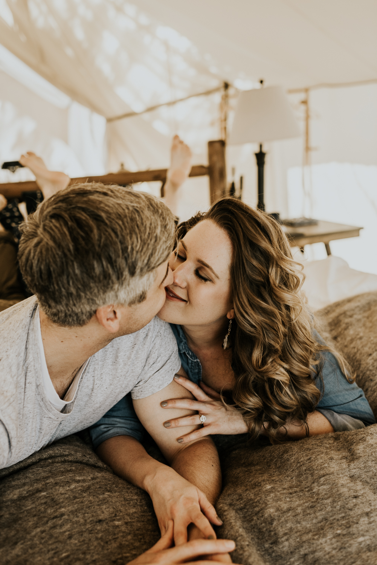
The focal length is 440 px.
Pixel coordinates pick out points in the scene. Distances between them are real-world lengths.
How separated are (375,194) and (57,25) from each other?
310 cm

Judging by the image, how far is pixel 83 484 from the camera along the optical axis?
3.02ft

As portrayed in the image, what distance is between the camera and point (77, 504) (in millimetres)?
849

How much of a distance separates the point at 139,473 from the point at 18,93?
490cm

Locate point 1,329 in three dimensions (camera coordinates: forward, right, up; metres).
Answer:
(0.96, -0.40, -0.10)

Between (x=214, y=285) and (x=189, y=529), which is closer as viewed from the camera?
(x=189, y=529)

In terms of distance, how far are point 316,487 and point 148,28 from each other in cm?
356

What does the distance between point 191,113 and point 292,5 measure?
2274mm

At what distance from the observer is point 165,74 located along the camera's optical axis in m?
4.13

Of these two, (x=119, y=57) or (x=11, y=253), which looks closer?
(x=11, y=253)

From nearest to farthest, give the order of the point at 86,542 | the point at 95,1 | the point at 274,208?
the point at 86,542 < the point at 95,1 < the point at 274,208

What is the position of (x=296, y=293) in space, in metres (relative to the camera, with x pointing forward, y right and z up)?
(1.24, 0.30, -0.03)

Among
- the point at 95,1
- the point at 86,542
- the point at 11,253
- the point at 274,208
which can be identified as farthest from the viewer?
the point at 274,208

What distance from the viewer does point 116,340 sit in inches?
43.4

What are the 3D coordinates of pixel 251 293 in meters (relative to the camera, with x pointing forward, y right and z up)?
(1.17, 0.17, -0.03)

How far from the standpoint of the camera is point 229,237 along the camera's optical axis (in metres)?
1.20

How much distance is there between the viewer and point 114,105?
4.97 meters

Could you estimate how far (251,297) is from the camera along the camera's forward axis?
1168 mm

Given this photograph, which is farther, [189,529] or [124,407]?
[124,407]

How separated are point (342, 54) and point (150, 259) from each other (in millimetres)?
2676

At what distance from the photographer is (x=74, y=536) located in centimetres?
77

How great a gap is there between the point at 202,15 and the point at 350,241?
2.45 metres

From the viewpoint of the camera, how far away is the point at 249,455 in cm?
111
